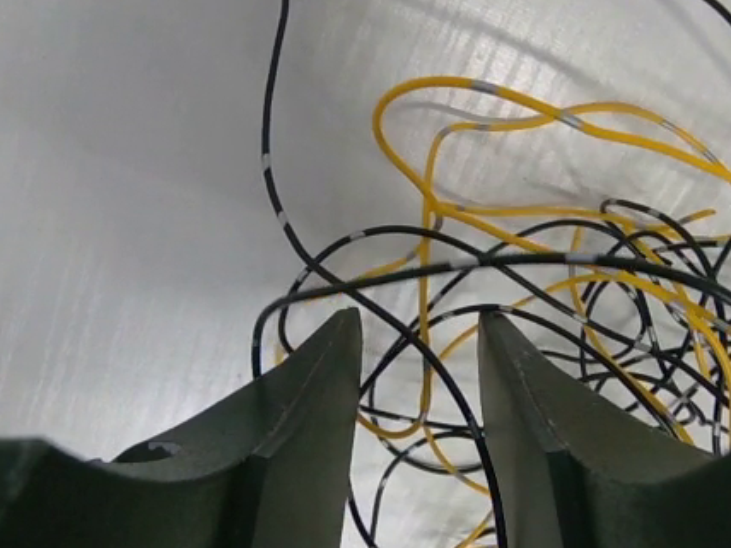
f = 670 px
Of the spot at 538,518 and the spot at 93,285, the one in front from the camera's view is the spot at 538,518.
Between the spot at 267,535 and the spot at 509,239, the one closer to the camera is the spot at 267,535.
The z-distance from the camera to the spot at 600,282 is 17.3 centimeters.
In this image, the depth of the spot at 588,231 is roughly 16.9 centimeters.
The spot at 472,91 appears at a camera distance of 14.9 centimeters.
